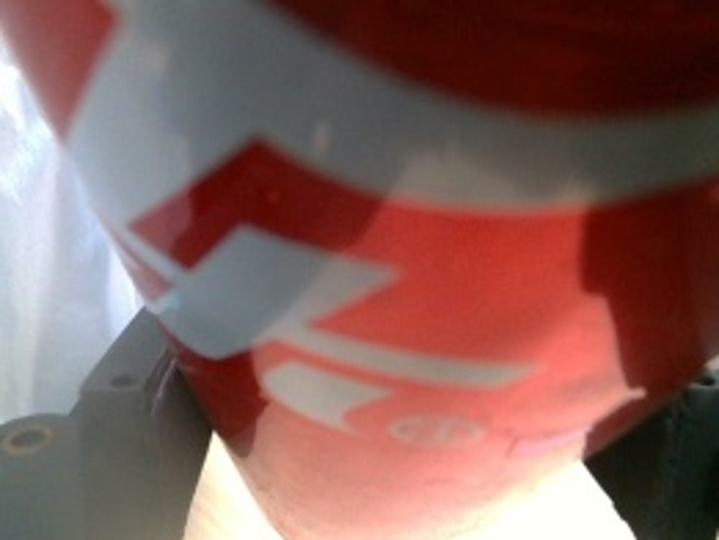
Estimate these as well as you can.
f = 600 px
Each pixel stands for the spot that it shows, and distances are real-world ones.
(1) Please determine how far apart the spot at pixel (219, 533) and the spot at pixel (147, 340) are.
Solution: approx. 257 mm
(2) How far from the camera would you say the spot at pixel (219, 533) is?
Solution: approx. 304 mm
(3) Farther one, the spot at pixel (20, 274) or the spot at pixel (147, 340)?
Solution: the spot at pixel (20, 274)
